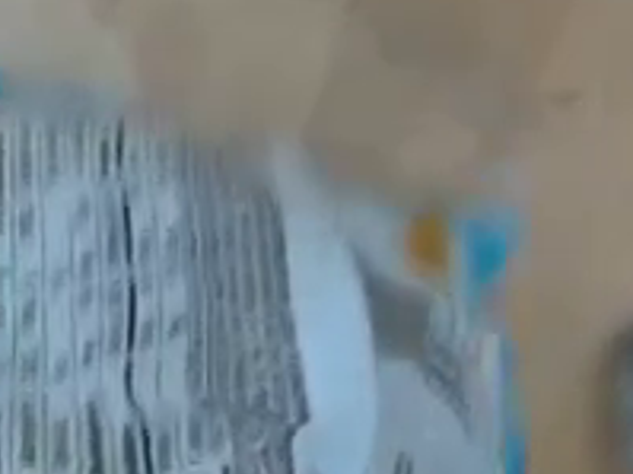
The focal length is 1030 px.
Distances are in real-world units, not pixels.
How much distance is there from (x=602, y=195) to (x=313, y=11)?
8.0 centimetres

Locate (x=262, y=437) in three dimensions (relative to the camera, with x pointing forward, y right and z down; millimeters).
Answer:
(110, -6, 22)

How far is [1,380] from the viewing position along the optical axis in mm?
113

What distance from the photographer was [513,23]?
0.797 feet

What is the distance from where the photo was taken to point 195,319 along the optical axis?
12.1 cm

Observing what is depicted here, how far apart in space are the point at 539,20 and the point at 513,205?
0.139 ft

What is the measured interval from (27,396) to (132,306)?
1.7cm

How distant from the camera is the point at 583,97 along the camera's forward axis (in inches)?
9.73

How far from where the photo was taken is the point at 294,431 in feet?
0.364

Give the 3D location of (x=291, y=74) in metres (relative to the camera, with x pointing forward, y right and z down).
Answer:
(0.226, -0.006, -0.034)

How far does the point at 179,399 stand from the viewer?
0.112 metres

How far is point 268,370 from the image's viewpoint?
0.116 metres

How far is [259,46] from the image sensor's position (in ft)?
0.736

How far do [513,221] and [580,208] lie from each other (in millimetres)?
17

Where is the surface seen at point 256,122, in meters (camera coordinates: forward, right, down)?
(0.223, -0.013, -0.024)

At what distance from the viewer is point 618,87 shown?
25.0 cm
